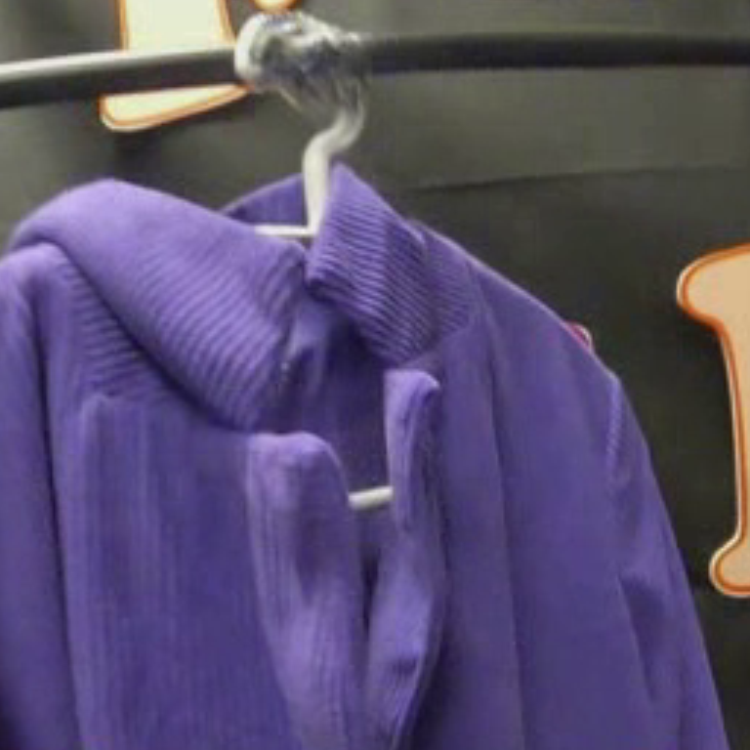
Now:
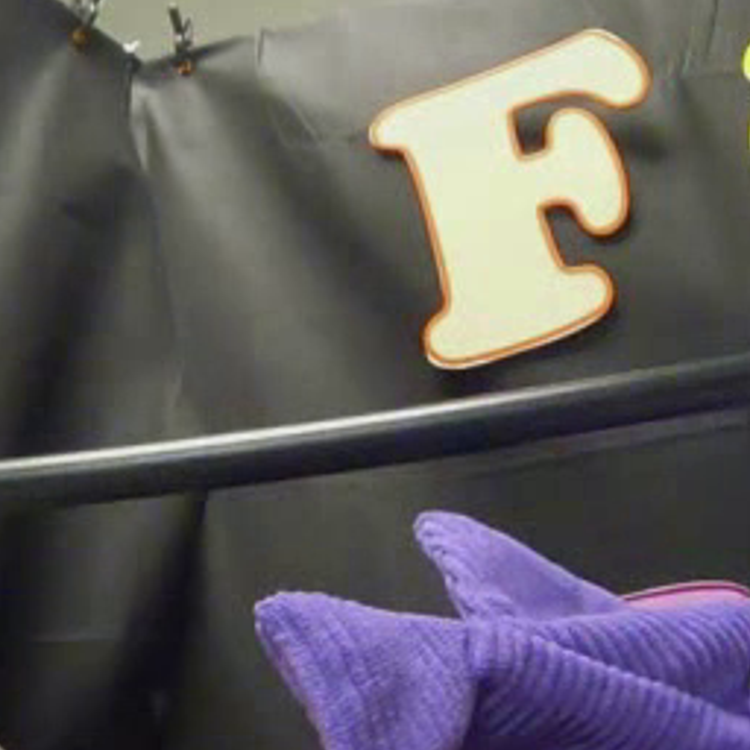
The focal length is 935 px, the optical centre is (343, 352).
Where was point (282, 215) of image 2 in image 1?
out of view
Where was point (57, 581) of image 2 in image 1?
out of view
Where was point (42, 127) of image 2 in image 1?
out of view
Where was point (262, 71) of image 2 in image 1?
out of view
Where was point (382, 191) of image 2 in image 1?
out of view
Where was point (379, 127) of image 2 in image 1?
out of view
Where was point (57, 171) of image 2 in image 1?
out of view
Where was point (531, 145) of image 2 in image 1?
out of view
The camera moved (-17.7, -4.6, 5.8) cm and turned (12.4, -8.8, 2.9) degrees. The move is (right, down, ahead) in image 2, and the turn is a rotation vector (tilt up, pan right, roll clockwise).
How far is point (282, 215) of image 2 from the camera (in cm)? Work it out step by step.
In image 1: out of view, so can't triangulate
Depth ≈ 90.4 cm
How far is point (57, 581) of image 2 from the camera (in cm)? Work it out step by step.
In image 1: out of view, so can't triangulate
Depth ≈ 59.2 cm
